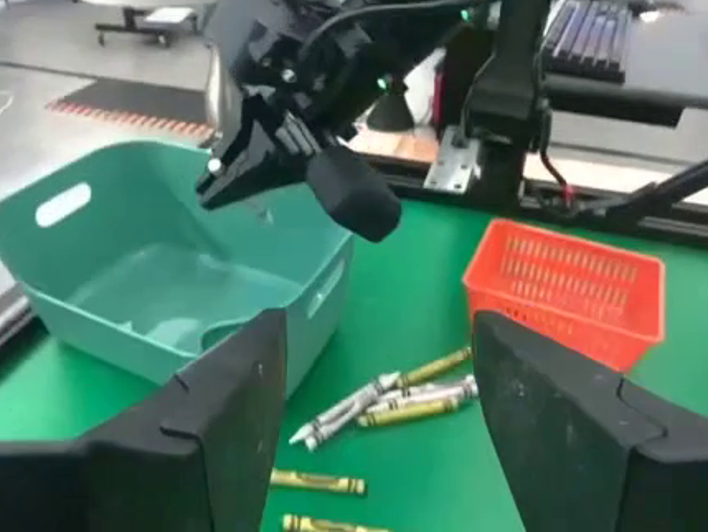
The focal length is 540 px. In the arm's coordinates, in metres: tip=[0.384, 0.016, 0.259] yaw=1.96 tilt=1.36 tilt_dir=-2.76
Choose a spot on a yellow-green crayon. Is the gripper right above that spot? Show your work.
Yellow-green crayon: at (340, 484)
Where the gripper would land: below the image
Gap right in the image ≈ 0.001 m
Gap up in the image ≈ 0.129 m
Image right, in the arm's axes = (cos(yaw), sin(yaw)) = (cos(1.96), sin(1.96)) = (-0.379, 0.925)
Image up, in the arm's axes = (-sin(yaw), cos(yaw)) = (-0.925, -0.379)
Move = gap right × image right + gap up × image up = 0.001 × (-0.379, 0.925) + 0.129 × (-0.925, -0.379) = (-0.120, -0.048) m
Target = tip + move = (0.384, 0.016) + (-0.120, -0.048) = (0.264, -0.032) m
Distance to move = √((-0.120)² + (-0.048)²) = 0.129 m
Lined up (within 0.02 m)? 0.129 ≥ 0.02, so no
